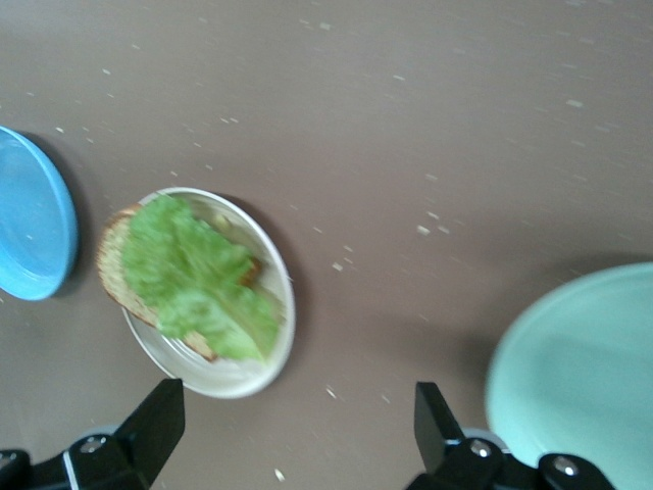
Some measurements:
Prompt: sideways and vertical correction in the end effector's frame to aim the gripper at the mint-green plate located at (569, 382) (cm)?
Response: Right 18 centimeters, down 4 centimeters

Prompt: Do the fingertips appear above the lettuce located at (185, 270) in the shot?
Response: No

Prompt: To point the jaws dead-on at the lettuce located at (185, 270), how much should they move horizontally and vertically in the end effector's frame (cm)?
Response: Left 11 centimeters, up 2 centimeters

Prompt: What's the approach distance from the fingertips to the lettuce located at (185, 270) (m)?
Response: 0.17 meters

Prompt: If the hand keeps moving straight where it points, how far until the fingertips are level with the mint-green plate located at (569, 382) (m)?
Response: 0.10 meters

